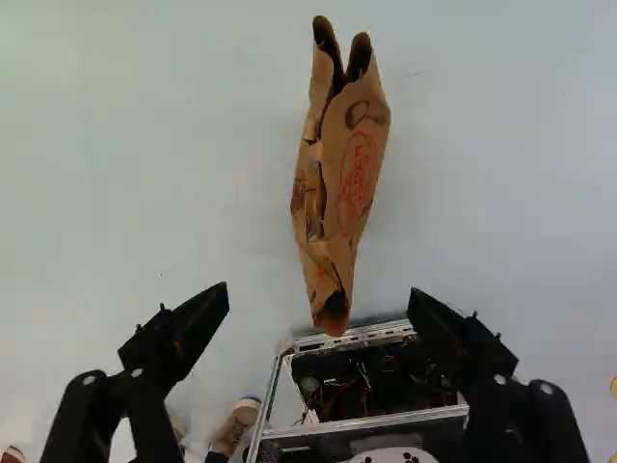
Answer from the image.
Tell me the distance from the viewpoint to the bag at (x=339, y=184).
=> 13.3 inches
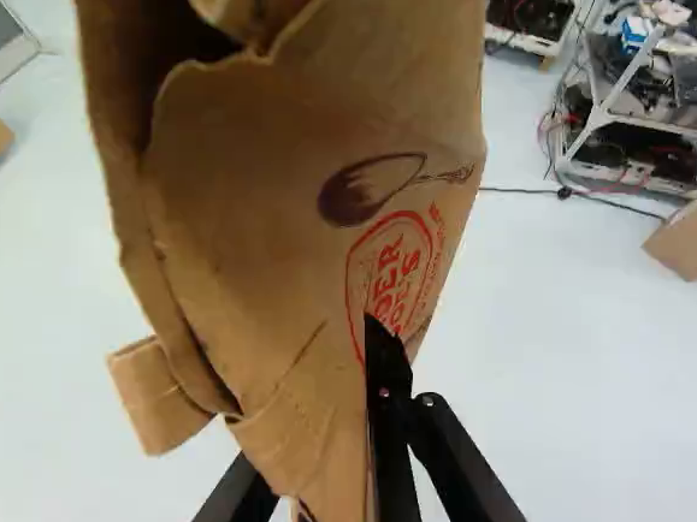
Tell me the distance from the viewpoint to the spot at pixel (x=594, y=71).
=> 42.9 inches
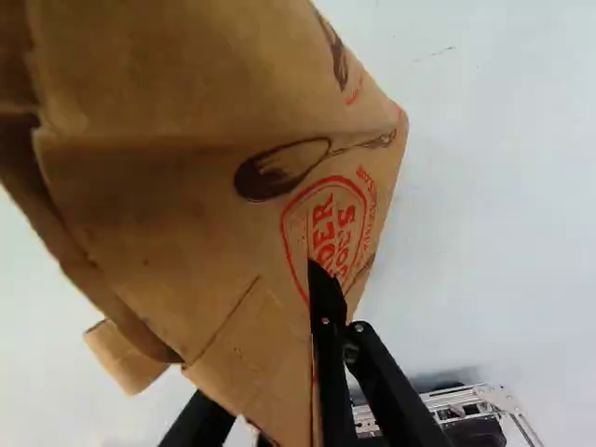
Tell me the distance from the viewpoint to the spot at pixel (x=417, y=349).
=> 19.3 inches
